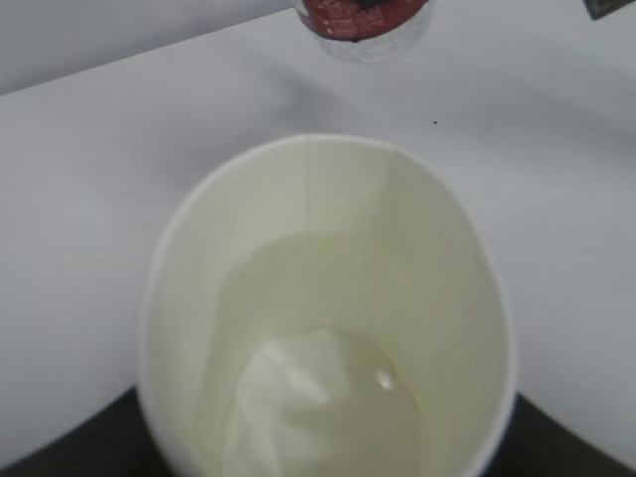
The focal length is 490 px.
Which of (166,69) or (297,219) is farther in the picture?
(166,69)

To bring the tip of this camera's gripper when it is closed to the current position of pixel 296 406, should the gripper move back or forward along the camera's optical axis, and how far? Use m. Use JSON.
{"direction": "forward", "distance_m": 0.033}

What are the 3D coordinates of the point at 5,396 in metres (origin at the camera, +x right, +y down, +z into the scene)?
(-0.116, 0.065, 0.183)

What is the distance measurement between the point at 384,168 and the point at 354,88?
0.266 meters

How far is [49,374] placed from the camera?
19.0cm

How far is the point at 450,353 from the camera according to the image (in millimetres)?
104

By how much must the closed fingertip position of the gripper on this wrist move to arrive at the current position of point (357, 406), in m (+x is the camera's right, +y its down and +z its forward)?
(0.010, 0.026, 0.034)

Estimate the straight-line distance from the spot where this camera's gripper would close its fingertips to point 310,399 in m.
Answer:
0.042

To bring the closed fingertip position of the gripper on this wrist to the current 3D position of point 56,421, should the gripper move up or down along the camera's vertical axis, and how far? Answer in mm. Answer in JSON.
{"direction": "down", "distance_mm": 40}

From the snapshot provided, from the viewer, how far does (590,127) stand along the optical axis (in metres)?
0.341

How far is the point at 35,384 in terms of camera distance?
18.7 cm

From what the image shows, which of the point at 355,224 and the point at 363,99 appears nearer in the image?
the point at 355,224

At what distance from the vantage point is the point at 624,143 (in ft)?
1.077

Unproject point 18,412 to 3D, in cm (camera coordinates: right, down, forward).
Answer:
(-10.9, 6.9, 17.9)

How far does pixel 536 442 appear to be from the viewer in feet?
0.243

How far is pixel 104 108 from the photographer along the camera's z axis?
0.328 metres

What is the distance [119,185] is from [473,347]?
0.227 metres

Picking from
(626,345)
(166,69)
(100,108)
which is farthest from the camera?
(166,69)

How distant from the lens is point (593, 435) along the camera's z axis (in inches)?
7.20

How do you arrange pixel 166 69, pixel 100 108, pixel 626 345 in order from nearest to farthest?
pixel 626 345, pixel 100 108, pixel 166 69

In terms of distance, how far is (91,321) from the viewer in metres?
0.208

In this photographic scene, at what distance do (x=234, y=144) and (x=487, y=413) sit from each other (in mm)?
252

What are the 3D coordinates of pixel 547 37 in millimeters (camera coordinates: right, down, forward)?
(209, -169, 450)

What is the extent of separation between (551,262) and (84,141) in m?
0.274

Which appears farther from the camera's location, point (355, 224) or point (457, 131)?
point (457, 131)

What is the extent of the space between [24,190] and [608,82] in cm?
41.8

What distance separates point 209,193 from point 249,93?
26.6cm
